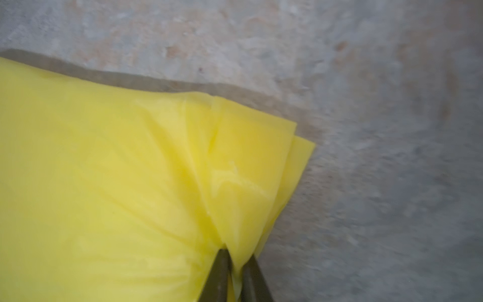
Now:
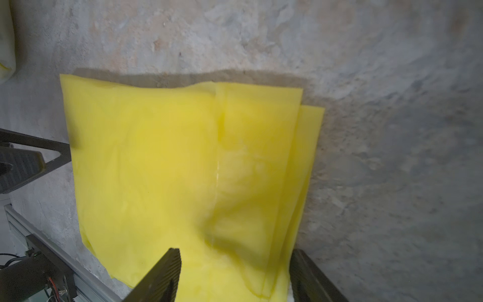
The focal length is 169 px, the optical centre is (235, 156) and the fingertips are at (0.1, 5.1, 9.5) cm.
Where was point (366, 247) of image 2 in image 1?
[373, 281]
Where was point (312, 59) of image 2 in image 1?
[340, 111]
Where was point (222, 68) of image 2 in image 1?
[250, 96]
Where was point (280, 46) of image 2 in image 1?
[313, 93]
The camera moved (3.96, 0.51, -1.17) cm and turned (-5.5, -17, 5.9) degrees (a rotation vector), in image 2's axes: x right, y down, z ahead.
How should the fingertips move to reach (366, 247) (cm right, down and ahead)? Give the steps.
Match in image 1: (373, 281)
Lens distortion: small
Without the rotation = (373, 281) rotated by (5.5, 17, -5.9) degrees = (488, 277)
Parallax in x = 488 − 366 = 122 px
Pixels from centre = 488 − 235 = 253 px
Depth = (focal length × move right − pixels from centre × move ahead) / parallax = (169 × 3.96 − 253 × (-1.17)) / 122 = (669.24 − (-296.01)) / 122 = 965.25 / 122 = 7.9 cm
Right of the camera ≈ 6.1 cm
Down from the camera ≈ 3.9 cm
Offset = (right, down, depth) − fingertips = (6.1, 3.9, 7.9) − (0.1, 5.1, 9.5) = (6.0, -1.2, -1.6) cm
Would closing now pinch that exact spot? no
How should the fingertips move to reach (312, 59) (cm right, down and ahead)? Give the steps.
Match in image 1: (340, 111)
Lens distortion: small
Without the rotation = (340, 111) rotated by (5.5, 17, -5.9) degrees = (427, 59)
Parallax in x = 427 − 312 = 115 px
Pixels from centre = 427 − 235 = 192 px
Depth = (focal length × move right − pixels from centre × move ahead) / parallax = (169 × 3.96 − 192 × (-1.17)) / 115 = (669.24 − (-224.64)) / 115 = 893.88 / 115 = 7.8 cm
Right of the camera ≈ 3.5 cm
Down from the camera ≈ -4.2 cm
Offset = (right, down, depth) − fingertips = (3.5, -4.2, 7.8) − (0.1, 5.1, 9.5) = (3.4, -9.3, -1.7) cm
Would closing now pinch that exact spot? no
